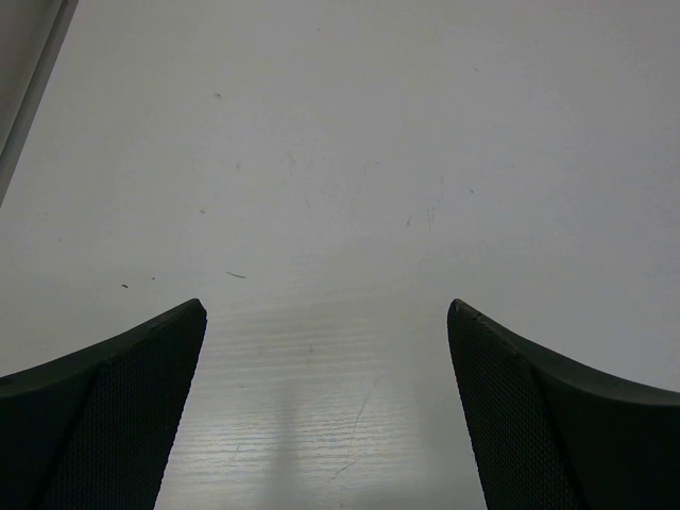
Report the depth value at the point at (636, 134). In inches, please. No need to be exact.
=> 12 inches from the camera.
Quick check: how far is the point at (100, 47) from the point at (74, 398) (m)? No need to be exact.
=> Best guess: 0.41 metres.
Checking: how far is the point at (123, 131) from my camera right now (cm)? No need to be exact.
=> It's about 32 centimetres away.
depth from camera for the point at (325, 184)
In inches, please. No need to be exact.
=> I'd estimate 11 inches.
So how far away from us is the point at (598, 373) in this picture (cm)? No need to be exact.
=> Looks like 8 centimetres.
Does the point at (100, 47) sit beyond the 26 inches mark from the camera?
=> no
